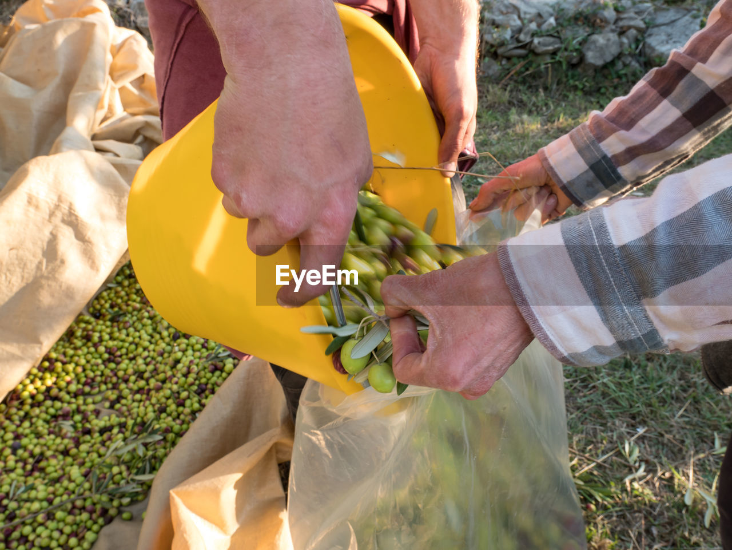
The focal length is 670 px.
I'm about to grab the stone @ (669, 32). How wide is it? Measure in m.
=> That'd be about 0.13 meters.
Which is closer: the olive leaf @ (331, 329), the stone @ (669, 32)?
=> The closer one is the olive leaf.
